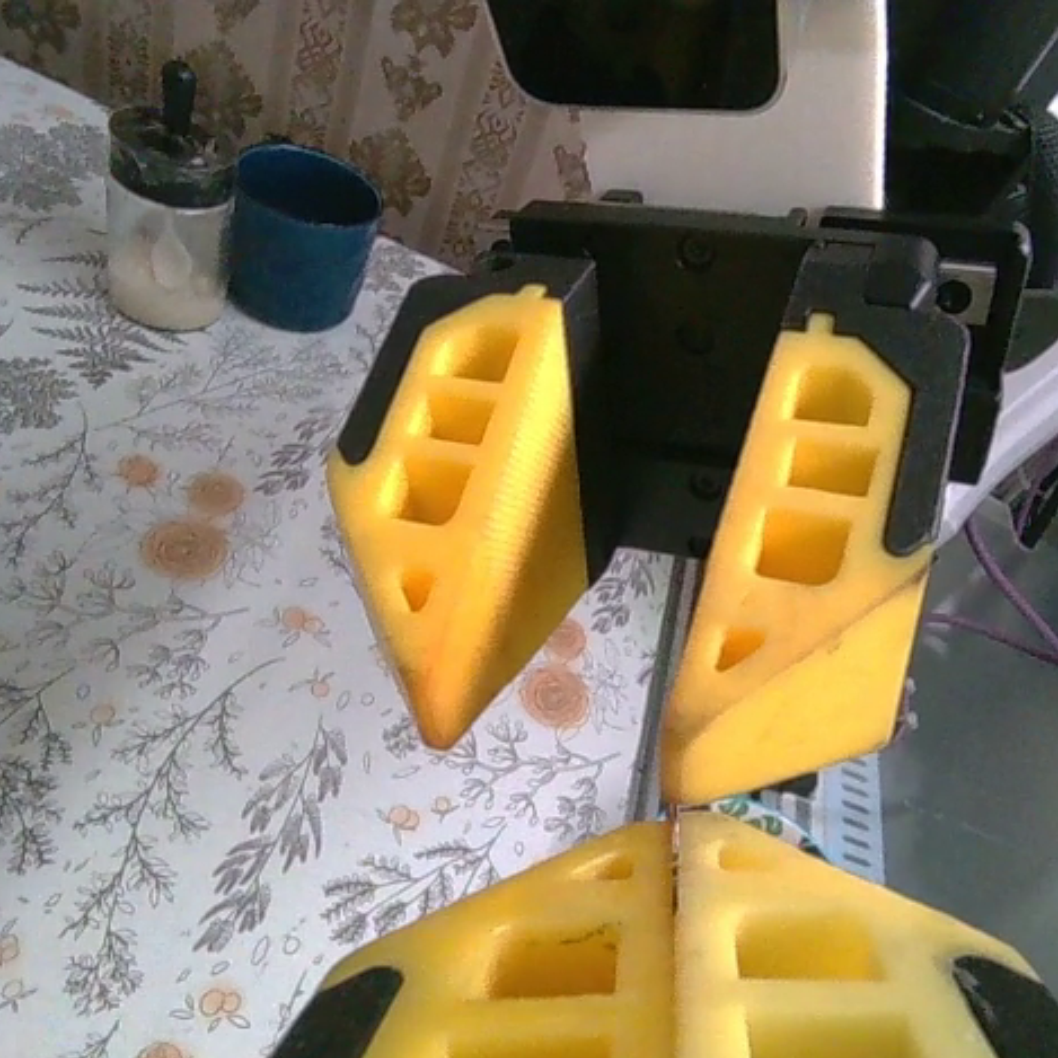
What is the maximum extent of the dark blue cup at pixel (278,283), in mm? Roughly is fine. It comes to about 117 mm.
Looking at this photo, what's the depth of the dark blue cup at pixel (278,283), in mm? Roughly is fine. Looks like 542 mm.
